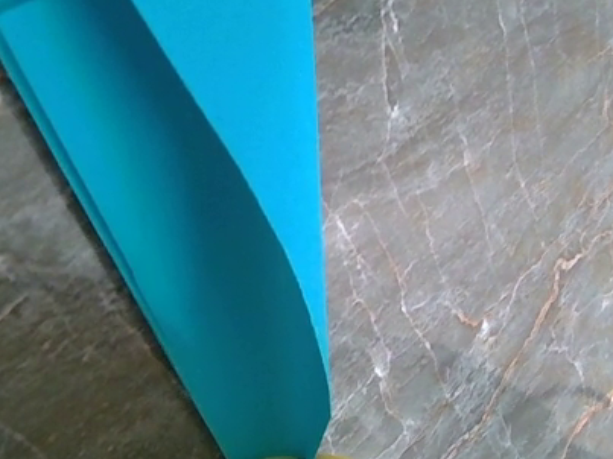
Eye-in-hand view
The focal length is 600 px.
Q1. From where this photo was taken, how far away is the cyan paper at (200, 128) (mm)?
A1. 69

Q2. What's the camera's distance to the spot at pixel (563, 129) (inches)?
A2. 5.6

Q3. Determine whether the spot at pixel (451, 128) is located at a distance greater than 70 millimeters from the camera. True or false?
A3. True.

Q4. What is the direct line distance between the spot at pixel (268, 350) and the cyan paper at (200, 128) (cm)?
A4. 3.2

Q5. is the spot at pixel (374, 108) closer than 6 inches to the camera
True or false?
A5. True.

